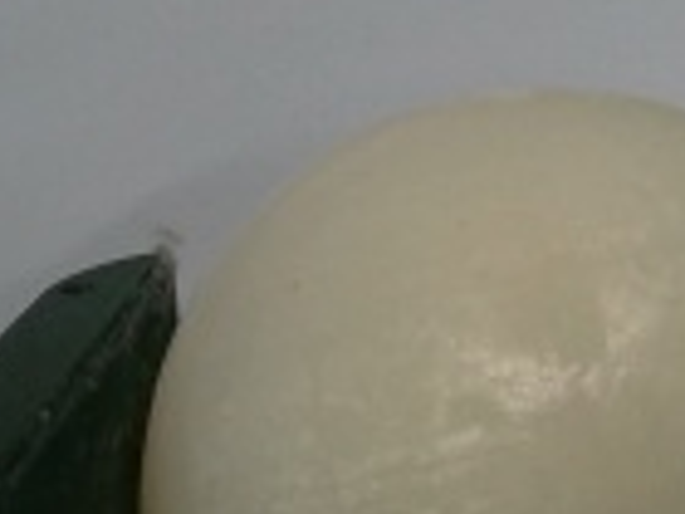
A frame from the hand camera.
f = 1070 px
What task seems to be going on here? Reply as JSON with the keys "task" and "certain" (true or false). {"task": "approaching or grasping a pale rounded object", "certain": false}
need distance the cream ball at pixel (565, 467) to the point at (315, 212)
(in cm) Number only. 2.8
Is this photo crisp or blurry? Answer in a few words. Blurry and low-resolution
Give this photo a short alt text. Pale rounded object beside a dark gripper tip
